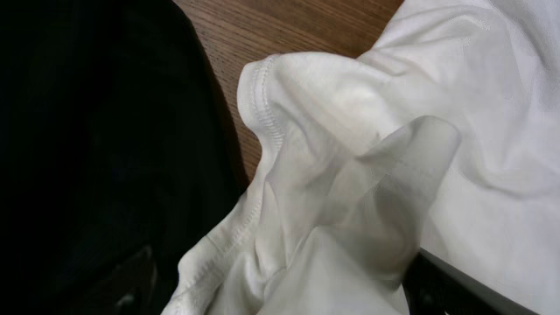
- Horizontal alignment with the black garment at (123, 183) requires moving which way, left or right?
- For the black garment at (123, 183), it's left.
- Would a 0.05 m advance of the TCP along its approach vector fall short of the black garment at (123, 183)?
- yes
